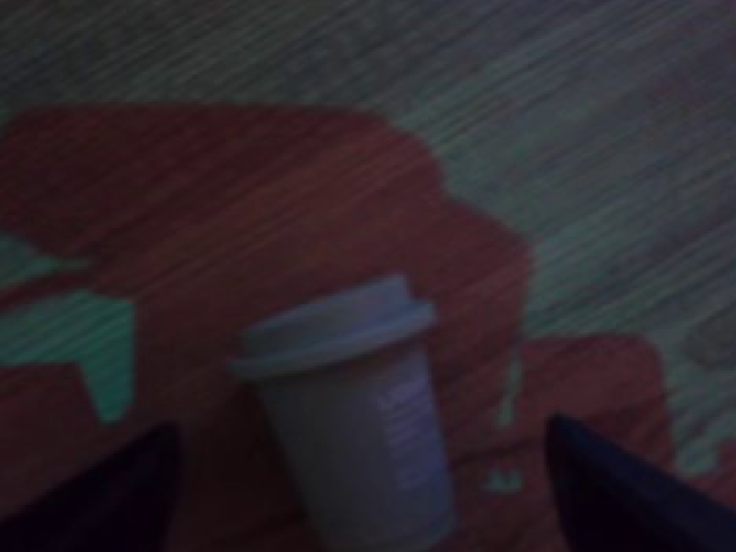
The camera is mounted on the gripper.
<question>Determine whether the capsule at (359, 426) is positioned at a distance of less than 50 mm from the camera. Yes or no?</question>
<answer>no</answer>
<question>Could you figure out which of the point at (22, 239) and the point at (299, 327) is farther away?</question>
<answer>Measured from the camera, the farther of the point at (22, 239) and the point at (299, 327) is the point at (22, 239).</answer>
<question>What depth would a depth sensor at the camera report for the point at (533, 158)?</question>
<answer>The camera sees the point at (533, 158) at a depth of 156 mm.</answer>
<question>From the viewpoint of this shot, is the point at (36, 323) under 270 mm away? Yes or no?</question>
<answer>yes</answer>
